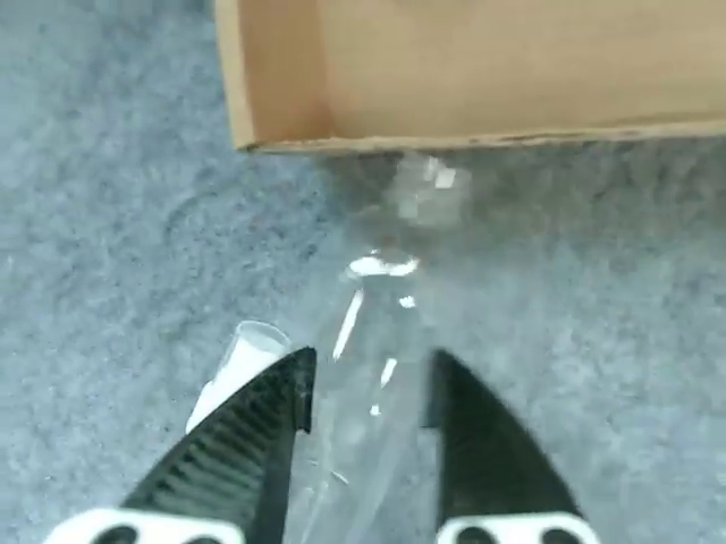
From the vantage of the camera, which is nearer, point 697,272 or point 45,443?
point 697,272

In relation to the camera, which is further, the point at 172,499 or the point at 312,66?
the point at 312,66

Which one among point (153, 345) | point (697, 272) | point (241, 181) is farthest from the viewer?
point (153, 345)

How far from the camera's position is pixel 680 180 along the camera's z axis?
0.125m

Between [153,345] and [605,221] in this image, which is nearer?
[605,221]

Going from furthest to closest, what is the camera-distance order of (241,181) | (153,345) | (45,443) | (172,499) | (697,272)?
(45,443) → (153,345) → (241,181) → (697,272) → (172,499)

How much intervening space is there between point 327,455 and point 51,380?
0.116 meters

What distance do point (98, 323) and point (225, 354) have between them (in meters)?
0.052

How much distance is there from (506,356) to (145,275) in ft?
0.401

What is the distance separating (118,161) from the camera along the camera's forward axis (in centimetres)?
16.9

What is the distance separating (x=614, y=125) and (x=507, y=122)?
0.025 meters

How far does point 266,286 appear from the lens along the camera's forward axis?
0.537 feet

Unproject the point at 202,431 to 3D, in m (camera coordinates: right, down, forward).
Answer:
(-0.031, 0.028, 0.091)

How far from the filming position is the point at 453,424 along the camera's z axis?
0.102 metres

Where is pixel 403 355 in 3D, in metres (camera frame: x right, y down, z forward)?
(0.008, 0.025, 0.156)

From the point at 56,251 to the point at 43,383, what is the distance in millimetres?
56

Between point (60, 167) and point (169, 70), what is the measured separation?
56mm

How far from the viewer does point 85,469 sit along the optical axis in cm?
20.6

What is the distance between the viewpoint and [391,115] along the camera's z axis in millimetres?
139

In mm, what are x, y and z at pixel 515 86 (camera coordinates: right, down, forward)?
(35, -47, 129)

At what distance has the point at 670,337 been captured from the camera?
133mm

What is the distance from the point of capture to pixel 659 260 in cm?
13.0

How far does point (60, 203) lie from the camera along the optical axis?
180 mm
